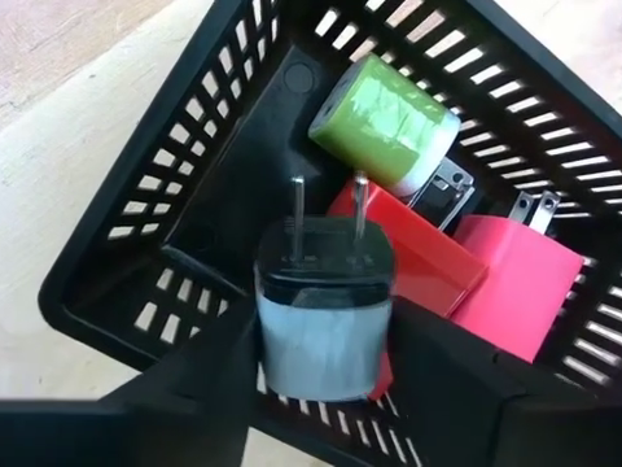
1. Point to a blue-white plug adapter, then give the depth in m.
(323, 311), 0.086 metres
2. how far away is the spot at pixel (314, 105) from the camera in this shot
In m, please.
0.142 metres
